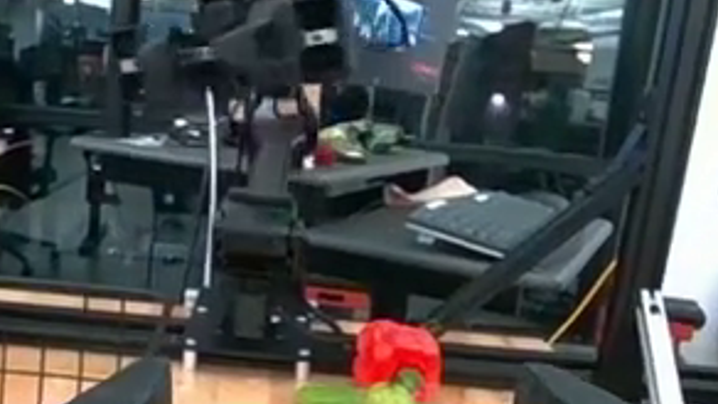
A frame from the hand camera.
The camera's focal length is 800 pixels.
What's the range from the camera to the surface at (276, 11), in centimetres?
61.5 cm.
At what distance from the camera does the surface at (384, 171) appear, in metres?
1.280 m.
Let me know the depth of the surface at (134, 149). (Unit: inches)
52.5 in.
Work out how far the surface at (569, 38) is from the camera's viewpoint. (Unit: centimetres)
271.3 cm.
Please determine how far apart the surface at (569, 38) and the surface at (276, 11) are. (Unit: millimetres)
2256 mm.
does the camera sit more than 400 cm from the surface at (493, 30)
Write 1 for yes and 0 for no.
0
